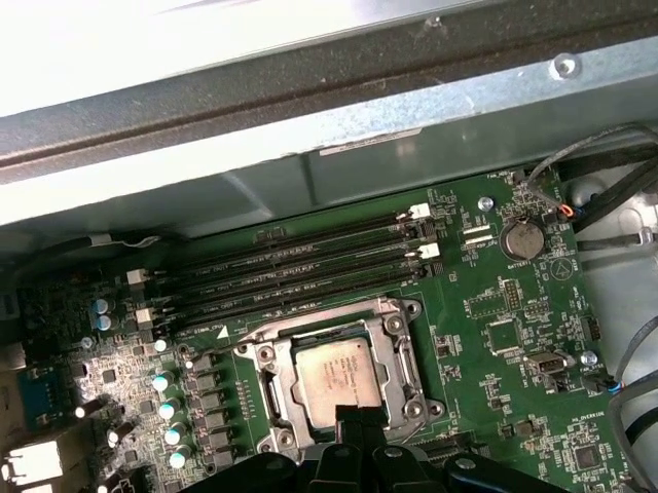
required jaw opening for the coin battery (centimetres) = 2.2
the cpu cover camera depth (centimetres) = 21.3
